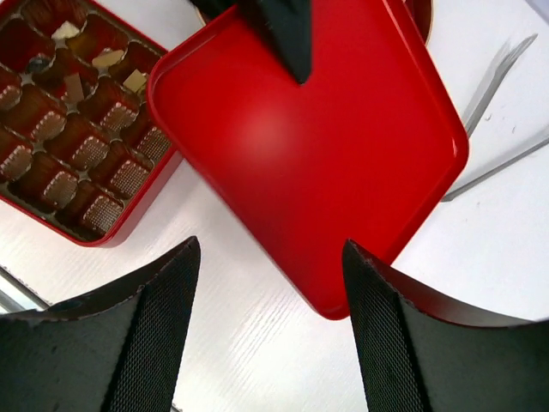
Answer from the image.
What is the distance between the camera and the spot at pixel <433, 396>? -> 2.7in, roughly.
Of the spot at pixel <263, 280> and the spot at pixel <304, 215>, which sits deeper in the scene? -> The spot at pixel <263, 280> lies farther out.
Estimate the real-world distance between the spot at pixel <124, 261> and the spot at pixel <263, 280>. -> The distance is about 5.4in.
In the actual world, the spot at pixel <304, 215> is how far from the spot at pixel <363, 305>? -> Roughly 3.9in in a straight line.
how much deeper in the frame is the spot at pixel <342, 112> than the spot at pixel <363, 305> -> The spot at pixel <342, 112> is farther by 4.0in.
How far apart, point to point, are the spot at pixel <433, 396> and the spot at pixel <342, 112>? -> Straight line: 7.1in.
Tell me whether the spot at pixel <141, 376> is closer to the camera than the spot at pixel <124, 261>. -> Yes.
